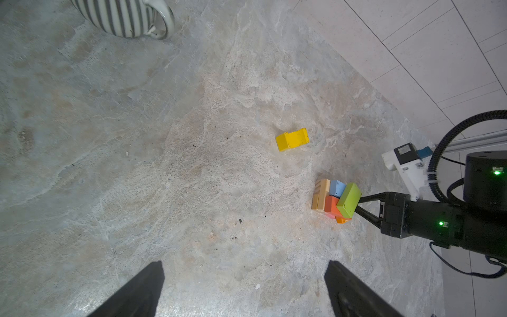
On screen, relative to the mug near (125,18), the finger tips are lower.
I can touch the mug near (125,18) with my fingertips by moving 14.1cm to the left, 14.5cm up and 21.0cm forward.
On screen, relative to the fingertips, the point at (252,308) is lower.
